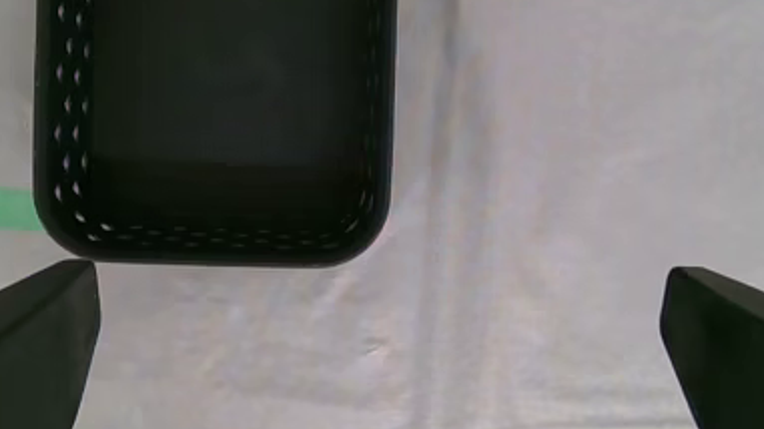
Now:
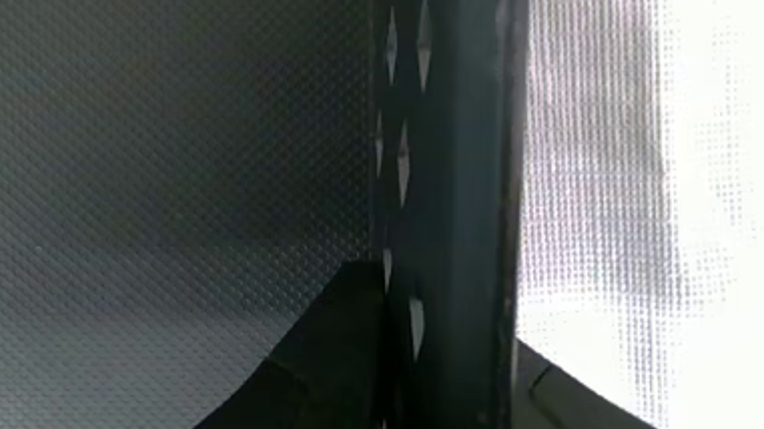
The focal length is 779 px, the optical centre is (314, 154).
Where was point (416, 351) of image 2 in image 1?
on the gripper
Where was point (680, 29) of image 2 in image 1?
out of view
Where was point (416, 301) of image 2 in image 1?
on the gripper
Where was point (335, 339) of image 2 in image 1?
on the gripper
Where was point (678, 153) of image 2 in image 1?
out of view
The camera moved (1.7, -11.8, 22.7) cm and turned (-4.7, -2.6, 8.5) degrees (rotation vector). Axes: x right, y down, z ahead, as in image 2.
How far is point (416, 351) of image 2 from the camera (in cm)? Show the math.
In image 1: it moves with the camera, so can't triangulate
Depth ≈ 7.3 cm
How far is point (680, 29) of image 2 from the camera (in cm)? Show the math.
In image 1: out of view, so can't triangulate
Depth ≈ 10.8 cm
